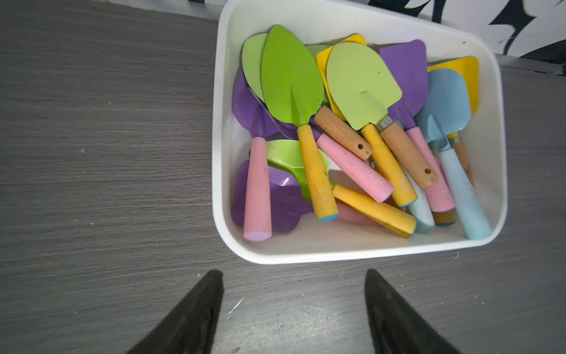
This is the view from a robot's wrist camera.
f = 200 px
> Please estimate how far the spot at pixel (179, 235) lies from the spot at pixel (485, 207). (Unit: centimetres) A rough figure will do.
38
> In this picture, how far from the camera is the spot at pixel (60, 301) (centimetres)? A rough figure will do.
19
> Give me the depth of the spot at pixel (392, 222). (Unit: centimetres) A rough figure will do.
22
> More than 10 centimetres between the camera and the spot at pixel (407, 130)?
yes
